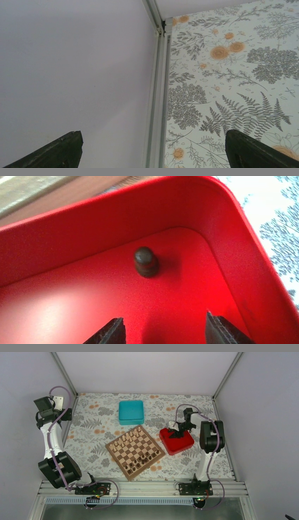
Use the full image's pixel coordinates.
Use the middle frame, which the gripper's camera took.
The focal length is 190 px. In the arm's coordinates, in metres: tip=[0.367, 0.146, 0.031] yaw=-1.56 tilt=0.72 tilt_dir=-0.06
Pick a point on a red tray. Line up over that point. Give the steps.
Red tray: at (44, 251)
Going straight down, the gripper lands at: (167, 325)
Offset right in the image ~ -0.065 m
Offset up in the image ~ 0.038 m
Image right, in the arm's axes = (cos(yaw), sin(yaw)) = (cos(-1.56), sin(-1.56)) = (0.011, -1.000)
Image up, in the arm's axes = (-sin(yaw), cos(yaw)) = (1.000, 0.011)
Move = offset right * image right + offset up * image up = -0.065 * (0.011, -1.000) + 0.038 * (1.000, 0.011) = (0.037, 0.065) m
New position = tip + move = (0.367, 0.146) + (0.037, 0.065) = (0.404, 0.211) m
Distance to move = sqrt(0.037**2 + 0.065**2) = 0.075 m
Already lined up (within 0.02 m)? 0.075 >= 0.02, so no
